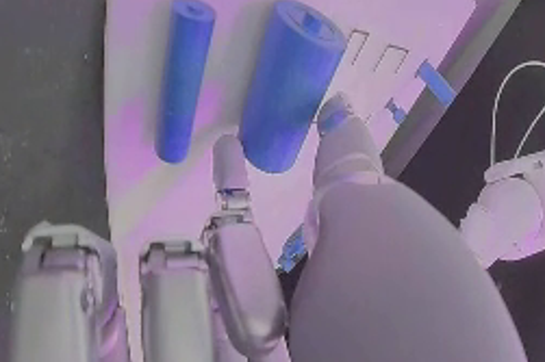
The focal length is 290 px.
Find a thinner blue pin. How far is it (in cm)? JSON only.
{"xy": [185, 79], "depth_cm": 8.7}
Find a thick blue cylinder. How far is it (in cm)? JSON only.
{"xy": [289, 87], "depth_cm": 11.5}
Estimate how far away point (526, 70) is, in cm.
56.3
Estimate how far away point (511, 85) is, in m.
0.596
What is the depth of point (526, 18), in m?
0.528
